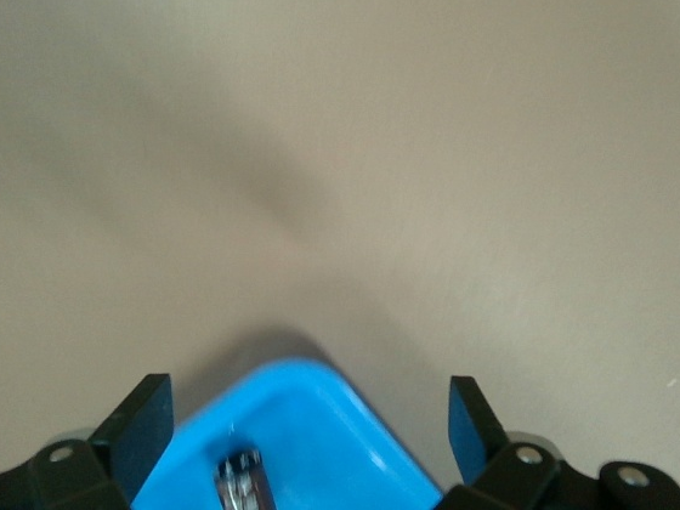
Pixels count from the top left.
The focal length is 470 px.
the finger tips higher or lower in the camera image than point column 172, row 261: lower
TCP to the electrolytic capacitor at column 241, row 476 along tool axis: 8 centimetres
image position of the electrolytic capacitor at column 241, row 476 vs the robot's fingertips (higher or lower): lower
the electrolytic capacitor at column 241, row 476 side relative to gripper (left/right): left
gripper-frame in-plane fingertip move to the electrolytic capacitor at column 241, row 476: left by 4 centimetres and down by 8 centimetres
